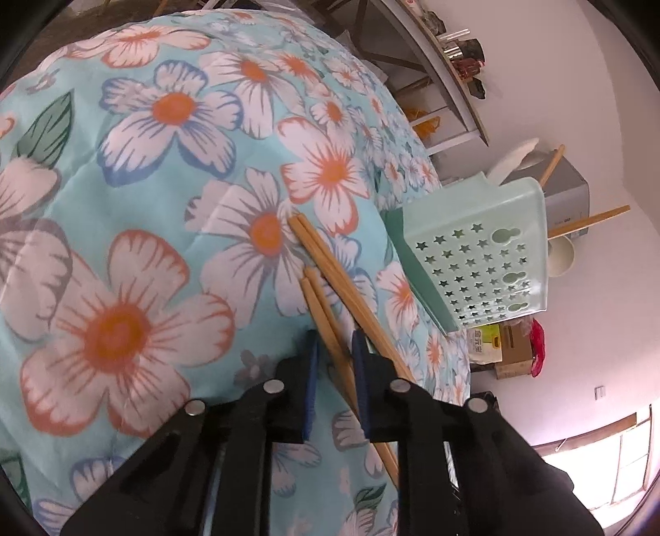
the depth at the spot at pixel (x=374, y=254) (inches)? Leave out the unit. 6.4
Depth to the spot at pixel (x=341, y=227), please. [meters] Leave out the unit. 0.148
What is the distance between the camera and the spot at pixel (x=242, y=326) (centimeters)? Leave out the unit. 8.4
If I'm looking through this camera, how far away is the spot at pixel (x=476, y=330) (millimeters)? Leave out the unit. 1445
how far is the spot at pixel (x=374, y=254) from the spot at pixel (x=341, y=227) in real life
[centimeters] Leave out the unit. 3.1
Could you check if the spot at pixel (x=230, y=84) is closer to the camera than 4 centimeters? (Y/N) N
